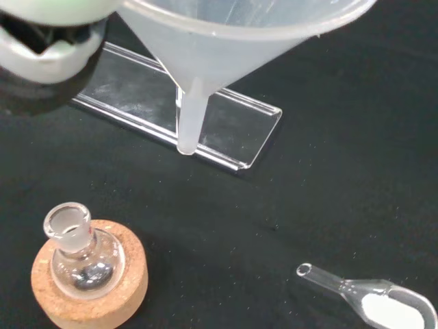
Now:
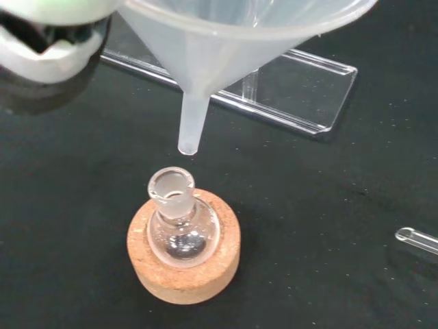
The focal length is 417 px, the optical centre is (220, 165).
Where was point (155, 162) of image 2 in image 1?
[77, 192]
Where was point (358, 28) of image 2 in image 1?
[290, 71]
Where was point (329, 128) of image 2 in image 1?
[249, 165]
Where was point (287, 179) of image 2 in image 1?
[205, 213]
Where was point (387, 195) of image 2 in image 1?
[295, 231]
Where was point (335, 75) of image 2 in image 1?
[262, 114]
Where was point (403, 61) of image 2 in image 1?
[327, 105]
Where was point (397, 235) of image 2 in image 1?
[297, 270]
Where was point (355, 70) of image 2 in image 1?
[280, 111]
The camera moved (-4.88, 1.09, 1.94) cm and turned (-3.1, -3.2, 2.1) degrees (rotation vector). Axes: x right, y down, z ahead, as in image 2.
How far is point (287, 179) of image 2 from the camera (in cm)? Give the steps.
Same point in image 1: (205, 213)
Lens distortion: small
Corrected for the turn = (205, 213) rotated by (3.1, 3.2, -2.1) degrees = (230, 190)
Parallax in x = 230 − 287 = -57 px
Pixels from centre = 230 − 220 = 10 px
Depth = (focal length × move right − pixels from centre × move ahead) ÷ parallax = (417 × (-4.88) − 10 × 1.94) ÷ (-57) = (-2034.96 − 19.4) ÷ (-57) = -2054.36 ÷ (-57) = 36.0 cm
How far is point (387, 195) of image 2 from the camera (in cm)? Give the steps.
Same point in image 1: (295, 231)
Lens distortion: small
Corrected for the turn = (295, 231) rotated by (3.1, 3.2, -2.1) degrees = (321, 205)
Parallax in x = 321 − 387 = -66 px
Pixels from centre = 321 − 220 = 101 px
Depth = (focal length × move right − pixels from centre × move ahead) ÷ parallax = (417 × (-4.88) − 101 × 1.94) ÷ (-66) = (-2034.96 − 195.94) ÷ (-66) = -2230.9 ÷ (-66) = 33.8 cm
